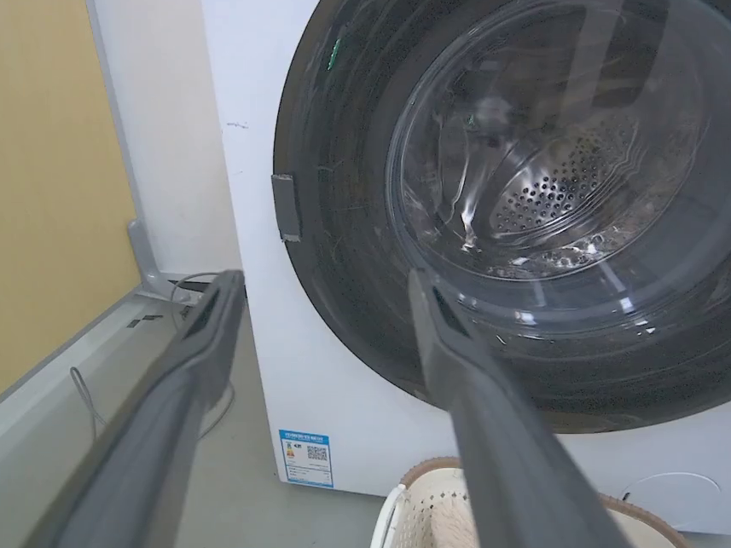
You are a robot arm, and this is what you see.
### distance camera the spot at (604, 109)
Measure in cm. Reply in plain English.
Estimated at 36.9 cm.

### Give me the depth of the washing machine door near (577, 192). Measure in cm. Reply in plain English.
Maybe 41.9 cm.

### Can you estimate how far the washing machine door near (577, 192) is from the spot at (369, 124) (cm)? Reply in plain English.
About 21.8 cm apart.

### How much is the distance from the spot at (604, 109) to the spot at (547, 210) (cm)? Reply in plain English.
Around 10.5 cm.

### Report the point-to-point distance between the spot at (549, 135) and the spot at (32, 306). Measure in cm. Reply in plain English.
roughly 91.9 cm

### Range to the spot at (449, 1) (cm)? Reply in plain English.
The depth is 29.8 cm.

### How far does the camera sit from the spot at (549, 135) (cm)? Reply in plain English.
Looks like 39.3 cm.

